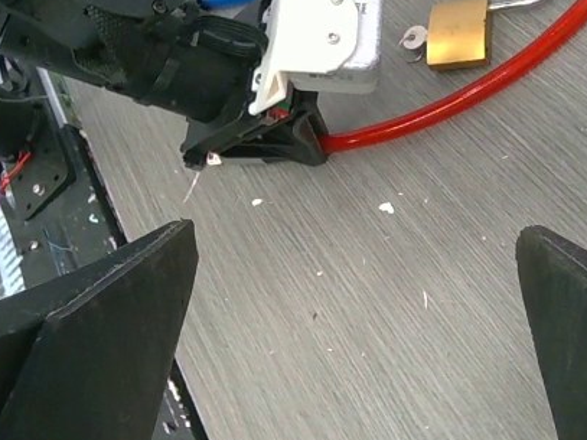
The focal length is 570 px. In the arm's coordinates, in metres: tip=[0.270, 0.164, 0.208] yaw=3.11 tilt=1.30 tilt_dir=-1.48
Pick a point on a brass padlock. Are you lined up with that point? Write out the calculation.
Brass padlock: pixel (459, 23)
Where the gripper would land, going straight down: (504, 326)
Error right in the picture ≈ -0.007 m
Error up in the picture ≈ 0.190 m
Picture right, in the arm's axes = (cos(yaw), sin(yaw)) = (cos(3.11), sin(3.11)) = (-1.000, 0.032)
Picture up, in the arm's axes = (-sin(yaw), cos(yaw)) = (-0.032, -1.000)
Move = error right * picture right + error up * picture up = -0.007 * (-1.000, 0.032) + 0.190 * (-0.032, -1.000) = (0.001, -0.190) m
New position = tip + move = (0.270, 0.164) + (0.001, -0.190) = (0.271, -0.026) m
Length of the move = sqrt(0.001^2 + (-0.190)^2) = 0.190 m
Lined up (within 0.02 m)? 0.190 >= 0.02, so no
